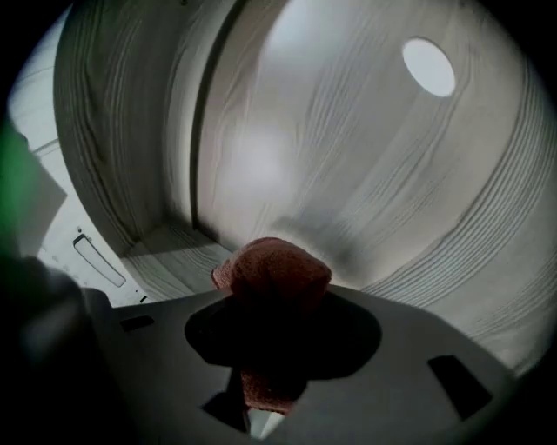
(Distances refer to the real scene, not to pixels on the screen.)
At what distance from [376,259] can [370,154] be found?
0.374ft

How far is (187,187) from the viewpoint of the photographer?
158mm

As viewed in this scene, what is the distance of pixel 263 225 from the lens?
0.522 ft

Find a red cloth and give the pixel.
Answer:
[271, 276]

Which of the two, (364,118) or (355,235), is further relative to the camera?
(355,235)

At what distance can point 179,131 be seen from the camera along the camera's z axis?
0.365ft

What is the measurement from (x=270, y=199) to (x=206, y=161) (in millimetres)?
88

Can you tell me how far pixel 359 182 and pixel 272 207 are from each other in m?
0.086

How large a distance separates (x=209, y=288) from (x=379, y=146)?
24.8 cm

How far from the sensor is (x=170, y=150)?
0.126m

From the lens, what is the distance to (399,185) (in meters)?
0.084

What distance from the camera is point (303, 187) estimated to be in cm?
11.7

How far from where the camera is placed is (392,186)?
0.087 meters

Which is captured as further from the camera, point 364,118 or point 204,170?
point 204,170

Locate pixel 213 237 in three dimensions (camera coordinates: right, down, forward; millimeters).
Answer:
(-115, 31, 215)

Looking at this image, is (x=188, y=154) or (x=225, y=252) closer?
(x=188, y=154)

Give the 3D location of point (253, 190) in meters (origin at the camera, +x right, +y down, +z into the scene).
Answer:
(-0.028, -0.031, 0.136)

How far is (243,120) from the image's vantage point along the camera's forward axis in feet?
0.324
